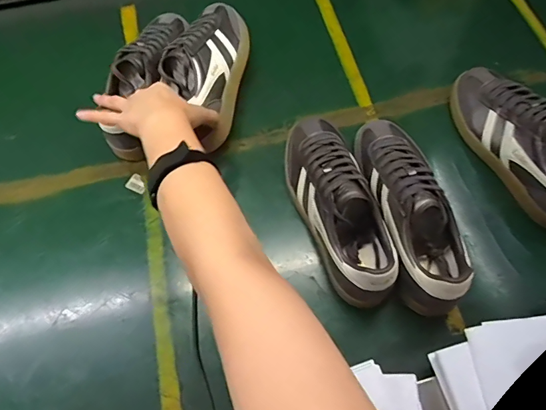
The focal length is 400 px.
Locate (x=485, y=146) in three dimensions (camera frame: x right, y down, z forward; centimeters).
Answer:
(30.7, -8.5, 55.5)

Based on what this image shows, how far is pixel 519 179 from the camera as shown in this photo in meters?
0.516

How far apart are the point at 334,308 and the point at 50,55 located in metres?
0.625

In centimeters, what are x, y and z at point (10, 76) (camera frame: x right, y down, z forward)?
(-42.2, -20.8, 67.4)

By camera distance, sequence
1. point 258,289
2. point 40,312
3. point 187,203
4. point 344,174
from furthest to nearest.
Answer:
point 40,312 > point 344,174 > point 187,203 > point 258,289

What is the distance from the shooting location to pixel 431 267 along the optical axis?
0.473m

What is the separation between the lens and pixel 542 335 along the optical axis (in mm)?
415

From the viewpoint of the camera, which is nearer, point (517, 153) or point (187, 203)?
point (187, 203)

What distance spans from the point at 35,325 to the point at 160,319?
0.154 meters

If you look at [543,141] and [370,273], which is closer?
[370,273]

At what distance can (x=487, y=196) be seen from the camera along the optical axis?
554 millimetres

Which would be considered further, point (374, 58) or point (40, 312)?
point (374, 58)

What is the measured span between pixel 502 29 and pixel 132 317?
2.577 feet

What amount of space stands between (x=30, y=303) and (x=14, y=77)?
0.375m

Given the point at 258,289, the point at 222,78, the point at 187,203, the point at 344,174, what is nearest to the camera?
the point at 258,289

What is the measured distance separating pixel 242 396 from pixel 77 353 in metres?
0.329

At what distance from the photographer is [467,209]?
1.856 feet

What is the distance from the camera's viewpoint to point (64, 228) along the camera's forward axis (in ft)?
1.860

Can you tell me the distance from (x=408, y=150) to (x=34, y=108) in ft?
1.853

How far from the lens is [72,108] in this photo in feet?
2.093

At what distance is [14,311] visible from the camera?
52.2 centimetres

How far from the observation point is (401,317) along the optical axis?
0.481 metres

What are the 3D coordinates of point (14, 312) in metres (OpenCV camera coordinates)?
(-0.322, 0.134, 0.521)
